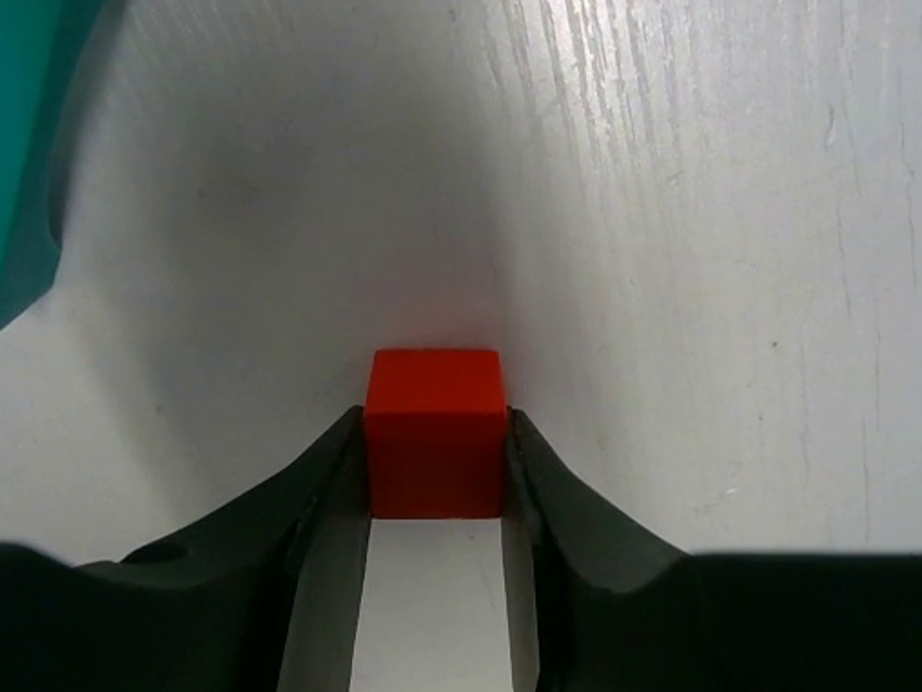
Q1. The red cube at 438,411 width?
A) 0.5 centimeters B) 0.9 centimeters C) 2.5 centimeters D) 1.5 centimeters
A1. C) 2.5 centimeters

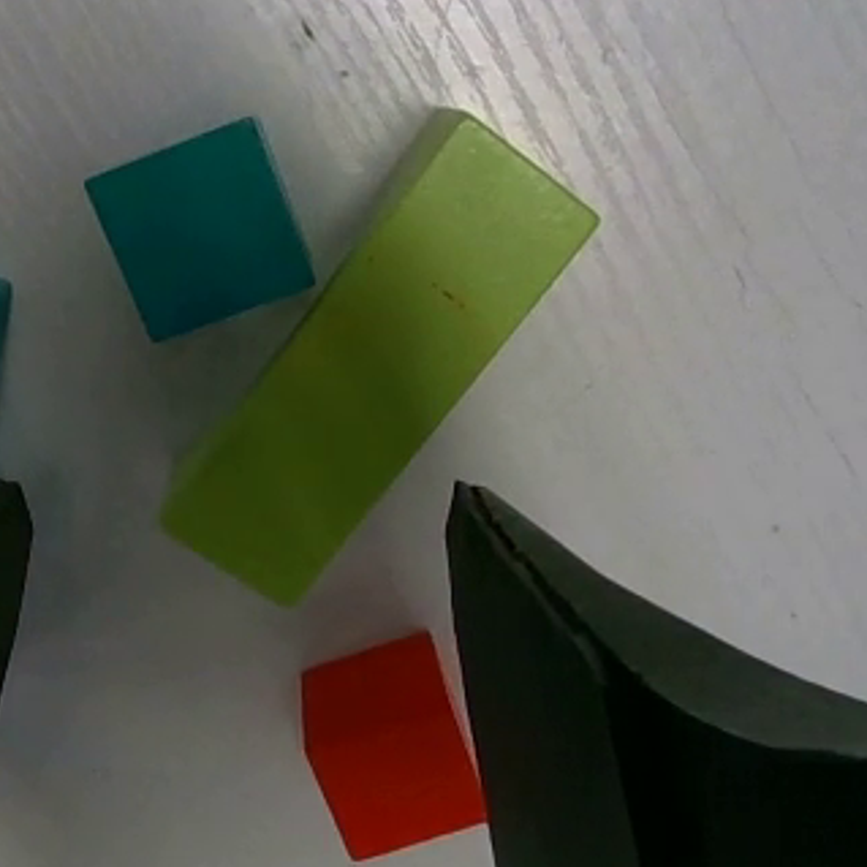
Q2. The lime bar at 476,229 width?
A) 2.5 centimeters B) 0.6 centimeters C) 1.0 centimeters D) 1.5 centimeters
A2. A) 2.5 centimeters

